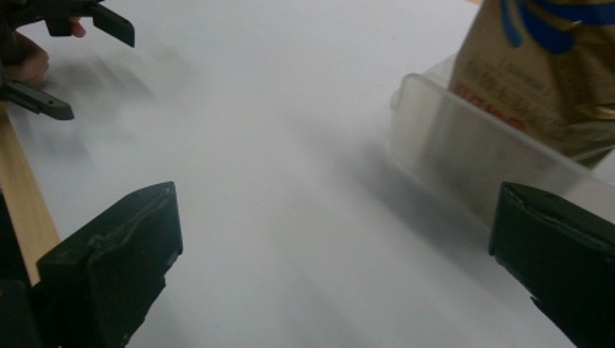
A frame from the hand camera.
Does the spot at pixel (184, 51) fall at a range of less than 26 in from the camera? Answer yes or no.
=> Yes.
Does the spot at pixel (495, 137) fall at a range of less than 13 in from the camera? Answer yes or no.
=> Yes.
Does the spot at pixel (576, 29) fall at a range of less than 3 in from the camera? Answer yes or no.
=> No.
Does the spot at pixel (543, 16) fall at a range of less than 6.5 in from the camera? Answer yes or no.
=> Yes.
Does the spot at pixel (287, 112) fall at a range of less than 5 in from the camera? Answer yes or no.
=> No.
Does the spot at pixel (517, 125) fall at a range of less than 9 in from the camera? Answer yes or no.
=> Yes.
